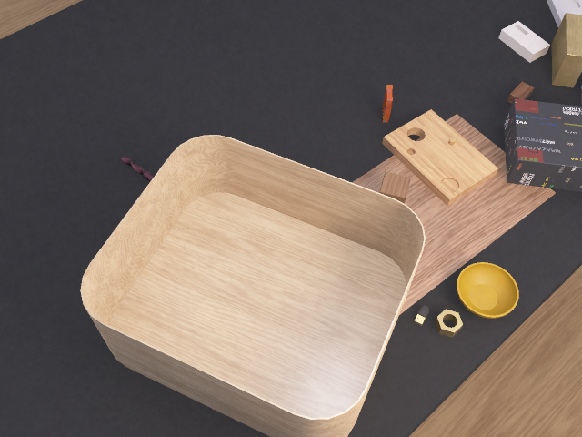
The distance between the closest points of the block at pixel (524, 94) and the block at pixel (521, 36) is 7.8cm.
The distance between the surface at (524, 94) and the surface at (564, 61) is 9.0cm.
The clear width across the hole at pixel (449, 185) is 3.1cm.
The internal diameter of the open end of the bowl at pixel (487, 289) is 8.3cm.
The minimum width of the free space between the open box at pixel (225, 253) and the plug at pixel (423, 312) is 2.2cm.
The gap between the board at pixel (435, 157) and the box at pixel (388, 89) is 3.0cm.
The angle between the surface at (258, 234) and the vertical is 90 deg.
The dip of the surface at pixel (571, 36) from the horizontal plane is 2 deg.
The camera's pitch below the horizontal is 56 deg.
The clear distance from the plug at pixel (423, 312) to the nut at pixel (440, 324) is 1.3cm.
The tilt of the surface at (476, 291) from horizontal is 1 deg.
